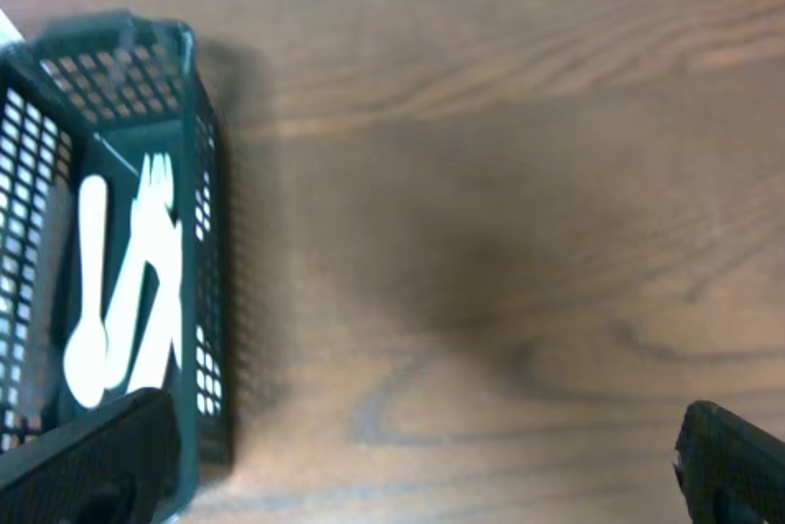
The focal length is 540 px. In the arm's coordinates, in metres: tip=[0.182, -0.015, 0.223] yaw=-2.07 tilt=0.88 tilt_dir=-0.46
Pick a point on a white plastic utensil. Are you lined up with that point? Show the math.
White plastic utensil: pixel (86, 348)
Where the gripper would land if it went straight down: (443, 478)
Error right in the picture ≈ -0.220 m
Error up in the picture ≈ 0.073 m
Picture right, in the arm's axes = (cos(yaw), sin(yaw)) = (cos(-2.07), sin(-2.07)) = (-0.479, -0.878)
Picture up, in the arm's axes = (-sin(yaw), cos(yaw)) = (0.878, -0.479)
Move = error right × picture right + error up × picture up = -0.220 × (-0.479, -0.878) + 0.073 × (0.878, -0.479) = (0.169, 0.158) m
Target = tip + move = (0.182, -0.015) + (0.169, 0.158) = (0.351, 0.143) m
Distance to move = √(0.169² + 0.158²) = 0.231 m
Lined up (within 0.02 m)? 0.231 ≥ 0.02, so no
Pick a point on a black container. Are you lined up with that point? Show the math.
Black container: pixel (92, 101)
Where the gripper would land if it went straight down: (443, 478)
Error right in the picture ≈ -0.244 m
Error up in the picture ≈ 0.242 m
Picture right, in the arm's axes = (cos(yaw), sin(yaw)) = (cos(-2.07), sin(-2.07)) = (-0.479, -0.878)
Picture up, in the arm's axes = (-sin(yaw), cos(yaw)) = (0.878, -0.479)
Move = error right × picture right + error up × picture up = -0.244 × (-0.479, -0.878) + 0.242 × (0.878, -0.479) = (0.329, 0.098) m
Target = tip + move = (0.182, -0.015) + (0.329, 0.098) = (0.511, 0.083) m
Distance to move = √(0.329² + 0.098²) = 0.343 m
Lined up (within 0.02 m)? 0.343 ≥ 0.02, so no
